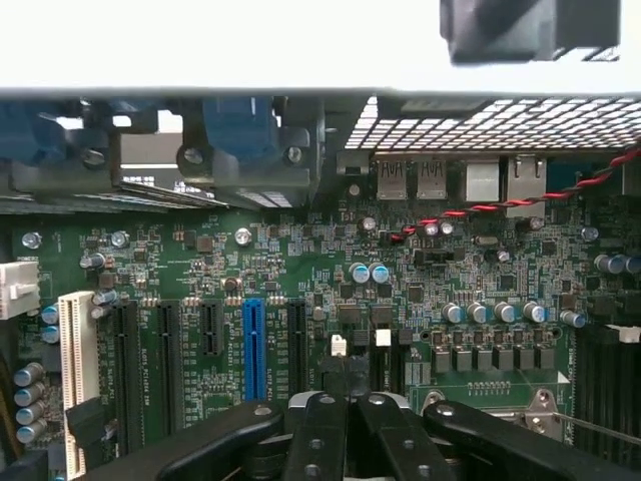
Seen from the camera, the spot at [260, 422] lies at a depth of 9.1cm.
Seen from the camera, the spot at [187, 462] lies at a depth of 7.7cm.
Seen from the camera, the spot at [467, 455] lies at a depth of 9.2cm.
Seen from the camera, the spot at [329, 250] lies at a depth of 19.2cm.
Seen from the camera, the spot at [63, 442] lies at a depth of 19.1cm.
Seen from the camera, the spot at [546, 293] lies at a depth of 19.7cm.
